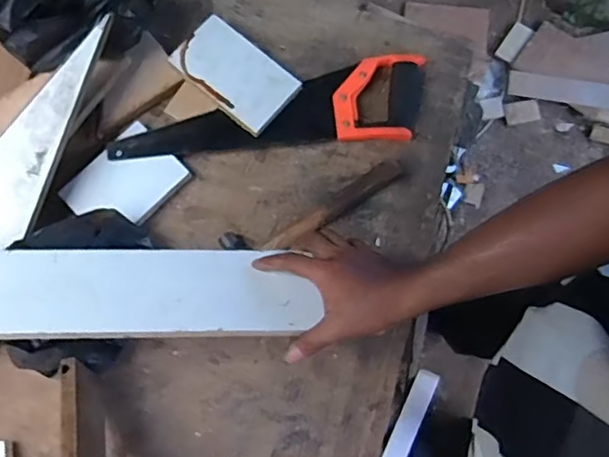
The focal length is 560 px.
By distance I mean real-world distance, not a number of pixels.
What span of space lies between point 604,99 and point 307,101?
3.830 ft

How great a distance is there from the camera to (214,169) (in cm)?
76.9

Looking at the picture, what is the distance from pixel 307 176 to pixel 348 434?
0.334 metres

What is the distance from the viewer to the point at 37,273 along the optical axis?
0.591 meters

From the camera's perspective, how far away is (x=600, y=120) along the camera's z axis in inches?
62.24

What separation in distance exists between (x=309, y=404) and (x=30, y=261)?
36.1 cm

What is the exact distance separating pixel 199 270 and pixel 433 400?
102.0cm

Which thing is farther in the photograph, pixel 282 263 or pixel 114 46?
pixel 114 46

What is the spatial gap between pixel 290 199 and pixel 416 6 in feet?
3.641

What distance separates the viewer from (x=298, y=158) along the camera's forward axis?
772mm

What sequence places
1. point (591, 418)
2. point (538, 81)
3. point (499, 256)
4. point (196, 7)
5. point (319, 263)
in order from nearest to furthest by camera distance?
point (591, 418) → point (499, 256) → point (319, 263) → point (196, 7) → point (538, 81)

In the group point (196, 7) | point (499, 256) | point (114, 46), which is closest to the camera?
point (499, 256)

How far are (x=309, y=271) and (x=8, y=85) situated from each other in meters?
0.538

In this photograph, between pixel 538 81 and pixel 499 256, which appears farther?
pixel 538 81

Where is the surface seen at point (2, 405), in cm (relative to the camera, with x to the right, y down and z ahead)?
(-37.5, 21.9, 70.1)

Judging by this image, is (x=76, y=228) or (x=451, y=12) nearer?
(x=76, y=228)

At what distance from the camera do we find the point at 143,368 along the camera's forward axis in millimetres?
704

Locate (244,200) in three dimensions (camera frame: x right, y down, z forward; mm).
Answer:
(-81, -37, 761)

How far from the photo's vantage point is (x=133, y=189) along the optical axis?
74.8cm

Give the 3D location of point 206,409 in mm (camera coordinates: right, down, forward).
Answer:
(-121, 223, 698)

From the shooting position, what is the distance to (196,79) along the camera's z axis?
76.6 centimetres

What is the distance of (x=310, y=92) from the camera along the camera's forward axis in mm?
770

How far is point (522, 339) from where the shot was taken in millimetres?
507
